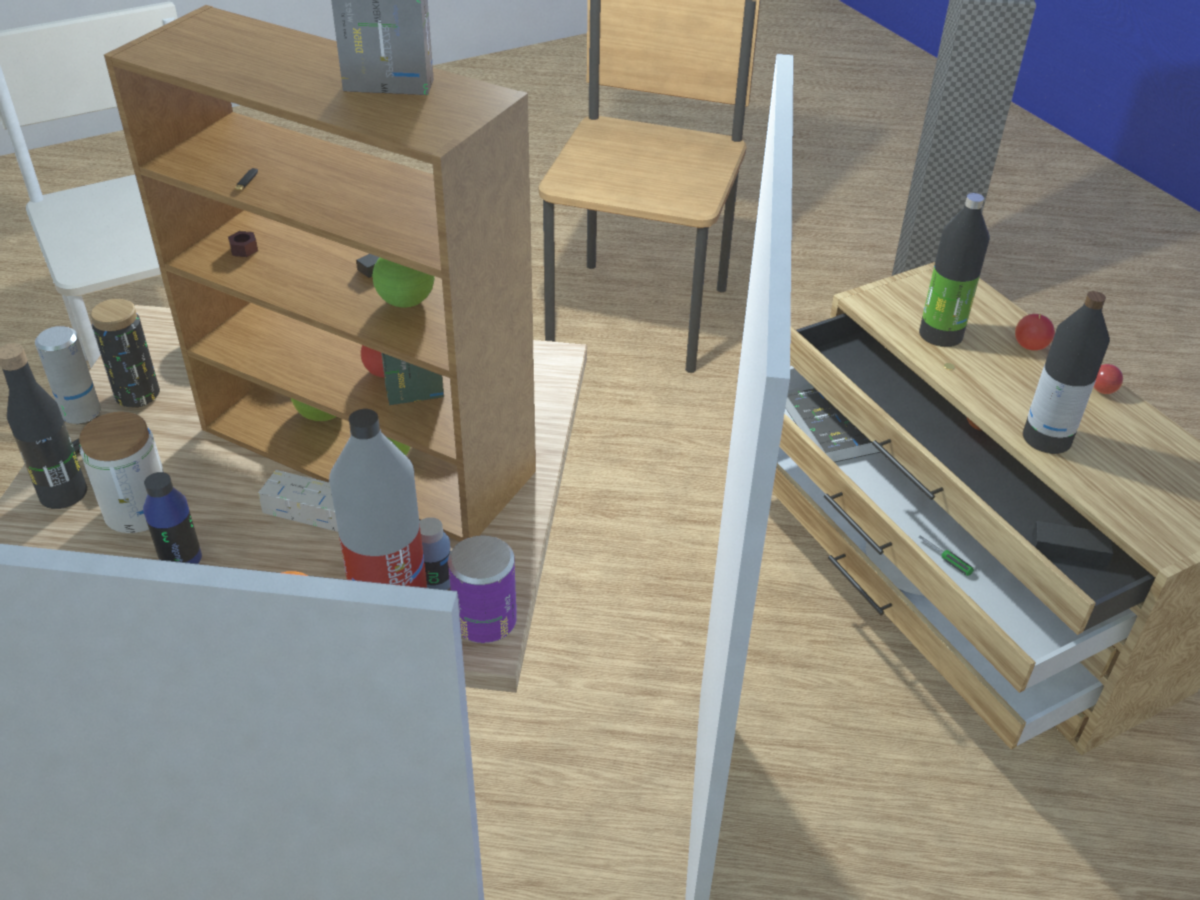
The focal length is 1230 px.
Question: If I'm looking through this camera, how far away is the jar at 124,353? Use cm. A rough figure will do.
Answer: 166

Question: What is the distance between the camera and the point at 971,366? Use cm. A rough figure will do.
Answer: 239

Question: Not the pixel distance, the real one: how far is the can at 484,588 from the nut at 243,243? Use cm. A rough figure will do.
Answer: 54

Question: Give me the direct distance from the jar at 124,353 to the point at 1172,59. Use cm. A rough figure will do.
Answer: 331

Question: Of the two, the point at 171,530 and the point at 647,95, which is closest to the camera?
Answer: point at 171,530

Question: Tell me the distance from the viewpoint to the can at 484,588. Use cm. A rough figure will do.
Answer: 136

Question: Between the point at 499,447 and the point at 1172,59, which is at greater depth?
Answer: point at 1172,59

